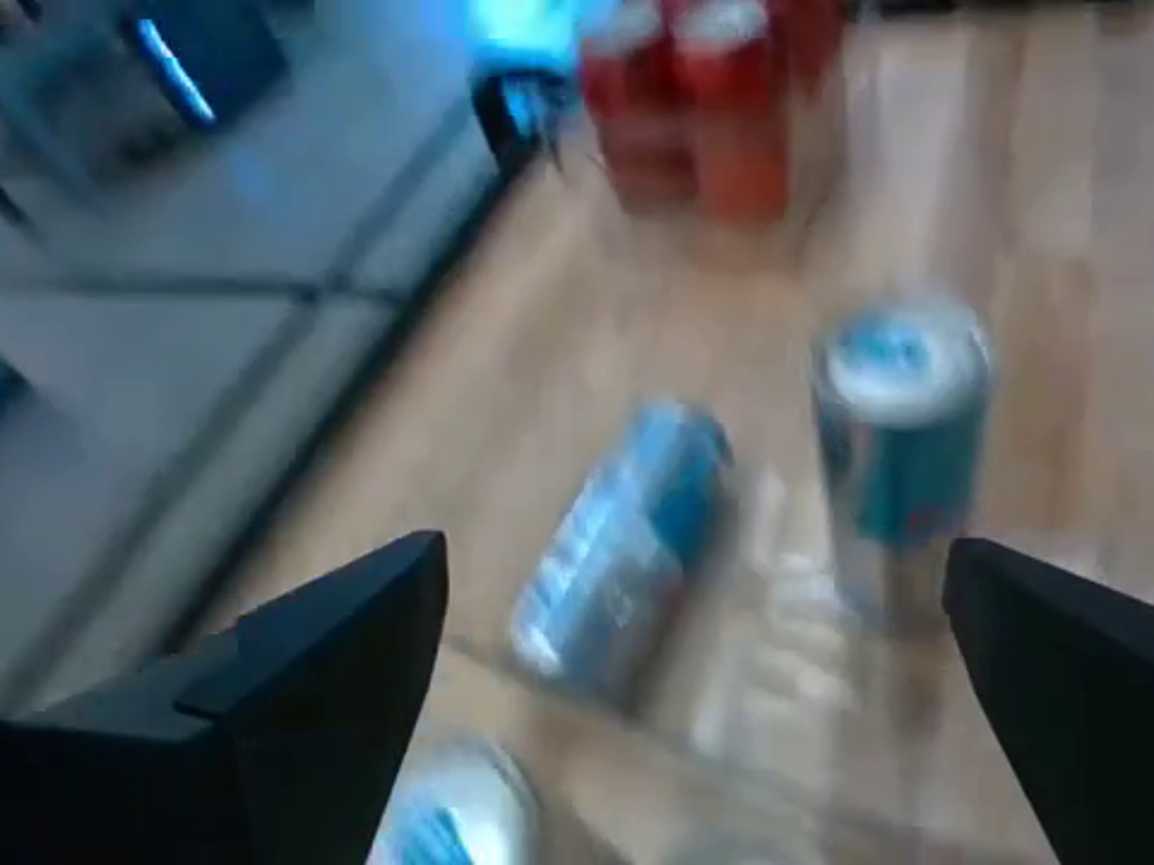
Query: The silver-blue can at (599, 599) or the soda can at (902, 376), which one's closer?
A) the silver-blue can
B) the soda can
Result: B
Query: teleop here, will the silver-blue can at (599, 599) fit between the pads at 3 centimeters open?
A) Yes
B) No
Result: B
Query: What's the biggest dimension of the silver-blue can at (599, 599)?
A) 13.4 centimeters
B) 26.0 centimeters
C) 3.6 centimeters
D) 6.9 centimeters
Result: A
